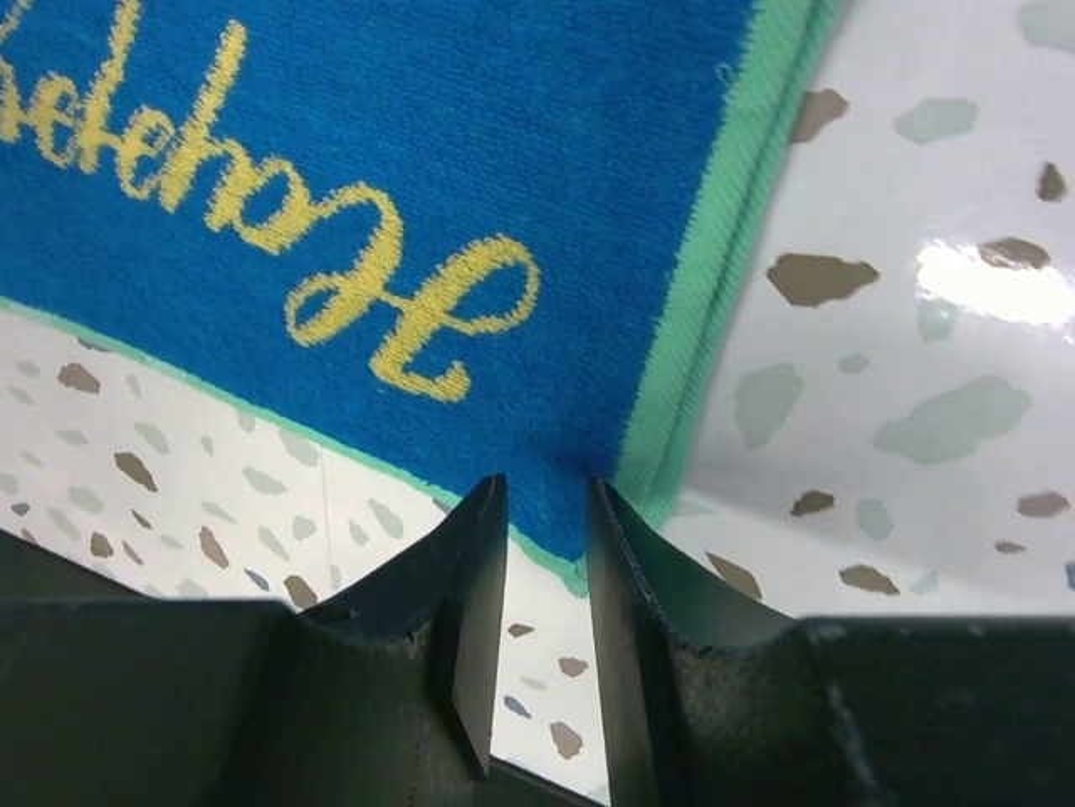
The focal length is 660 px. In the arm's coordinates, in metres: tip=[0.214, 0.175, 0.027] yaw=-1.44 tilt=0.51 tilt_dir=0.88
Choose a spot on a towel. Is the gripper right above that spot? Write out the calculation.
Towel: pixel (442, 234)
Where the gripper would land: (566, 459)
Error right in the picture ~ -0.028 m
Error up in the picture ~ 0.053 m
Picture right, in the arm's axes = (cos(yaw), sin(yaw)) = (cos(-1.44), sin(-1.44)) = (0.130, -0.991)
Picture up, in the arm's axes = (-sin(yaw), cos(yaw)) = (0.991, 0.130)
Move = error right * picture right + error up * picture up = -0.028 * (0.130, -0.991) + 0.053 * (0.991, 0.130) = (0.049, 0.035) m
New position = tip + move = (0.214, 0.175) + (0.049, 0.035) = (0.263, 0.210) m
Length of the move = sqrt(0.049**2 + 0.035**2) = 0.060 m
Lined up (within 0.02 m)? 0.060 >= 0.02, so no
